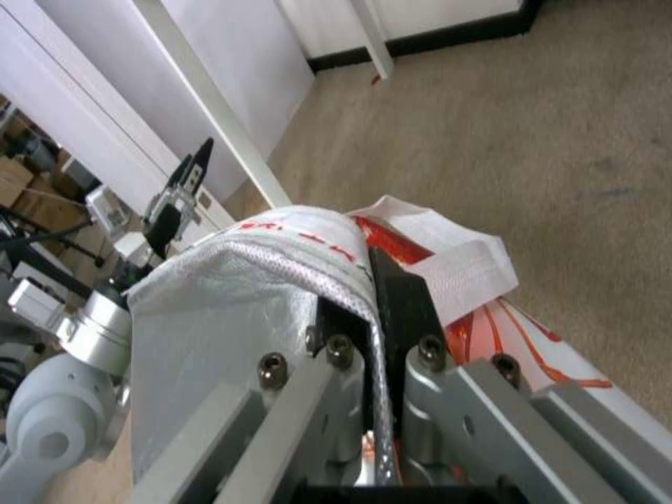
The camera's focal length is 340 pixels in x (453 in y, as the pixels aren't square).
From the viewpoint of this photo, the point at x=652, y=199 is 54 cm away.
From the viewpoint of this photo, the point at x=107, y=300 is 38 cm away.
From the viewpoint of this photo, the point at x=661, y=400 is 43 cm away.
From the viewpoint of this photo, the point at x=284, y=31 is 138 cm away.
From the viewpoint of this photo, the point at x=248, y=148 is 89 cm away.
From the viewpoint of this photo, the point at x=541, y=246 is 61 cm away.
